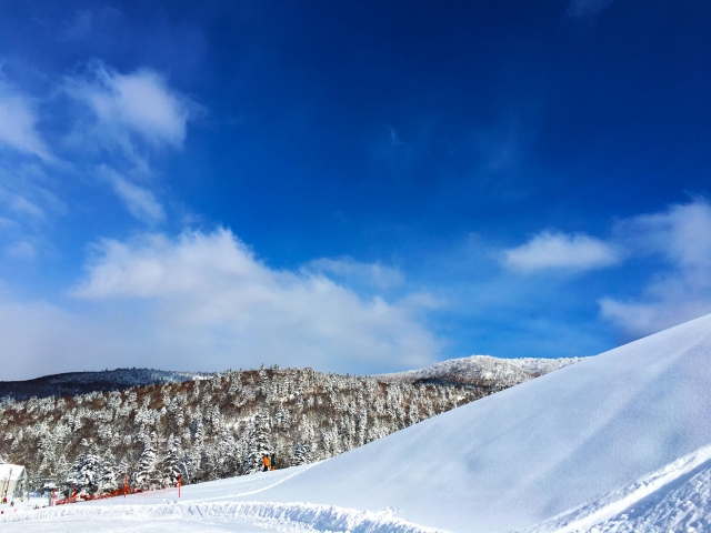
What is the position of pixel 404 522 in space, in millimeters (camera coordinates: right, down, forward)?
(1097, 5683, 10312)

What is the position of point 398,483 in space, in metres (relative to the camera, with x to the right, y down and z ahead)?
(1.28, 6.50, 13.91)

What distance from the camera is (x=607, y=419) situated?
10.6 meters

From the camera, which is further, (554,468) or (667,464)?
(554,468)

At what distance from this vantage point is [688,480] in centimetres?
691

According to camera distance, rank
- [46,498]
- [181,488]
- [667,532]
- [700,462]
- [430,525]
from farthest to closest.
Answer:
[46,498] > [181,488] > [430,525] > [700,462] > [667,532]

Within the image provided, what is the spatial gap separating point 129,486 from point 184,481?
13456mm

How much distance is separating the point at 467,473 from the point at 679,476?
5.61m

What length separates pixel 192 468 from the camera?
73.4 meters

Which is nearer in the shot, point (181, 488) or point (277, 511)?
point (277, 511)

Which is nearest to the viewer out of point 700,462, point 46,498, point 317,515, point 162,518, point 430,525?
point 700,462

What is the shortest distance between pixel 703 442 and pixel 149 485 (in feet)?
208

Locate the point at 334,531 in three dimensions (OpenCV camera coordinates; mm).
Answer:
(-535, 6896, 12094)

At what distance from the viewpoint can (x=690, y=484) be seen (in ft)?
22.0

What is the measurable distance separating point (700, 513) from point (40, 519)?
28080 millimetres

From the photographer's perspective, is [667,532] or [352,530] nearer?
[667,532]

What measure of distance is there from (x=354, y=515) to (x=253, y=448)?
43.2 m

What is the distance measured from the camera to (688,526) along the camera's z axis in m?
5.93

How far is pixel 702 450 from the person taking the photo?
7605 mm

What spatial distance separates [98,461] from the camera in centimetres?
5772

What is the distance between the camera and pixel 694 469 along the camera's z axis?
7.20 m

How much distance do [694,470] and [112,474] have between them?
220ft

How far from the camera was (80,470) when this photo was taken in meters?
56.1
